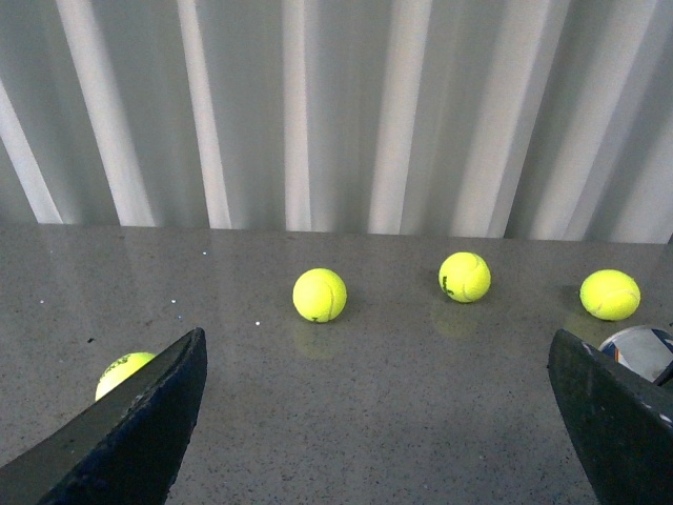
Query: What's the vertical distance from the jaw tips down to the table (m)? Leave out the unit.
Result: 0.277
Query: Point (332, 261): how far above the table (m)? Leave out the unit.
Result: 0.000
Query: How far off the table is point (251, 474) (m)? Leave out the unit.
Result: 0.000
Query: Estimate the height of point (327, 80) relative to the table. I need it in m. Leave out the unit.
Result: 0.253
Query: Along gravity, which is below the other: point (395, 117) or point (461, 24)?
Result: point (395, 117)
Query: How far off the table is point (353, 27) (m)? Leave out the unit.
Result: 0.323
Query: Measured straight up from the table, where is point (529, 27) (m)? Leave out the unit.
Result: 0.335
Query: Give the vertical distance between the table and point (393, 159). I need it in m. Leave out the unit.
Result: 0.140
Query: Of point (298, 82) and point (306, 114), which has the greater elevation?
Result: point (298, 82)
